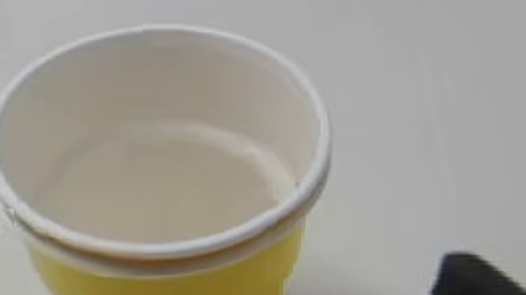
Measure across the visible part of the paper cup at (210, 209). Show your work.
Real span ≈ 6.0 cm
Edges: (49, 287), (327, 154)
Span in pixels = √((327 − 49)² + (287 − 154)²) = 308 px
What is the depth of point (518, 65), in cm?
33.2
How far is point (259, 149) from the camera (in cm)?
22.6
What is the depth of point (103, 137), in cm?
23.5
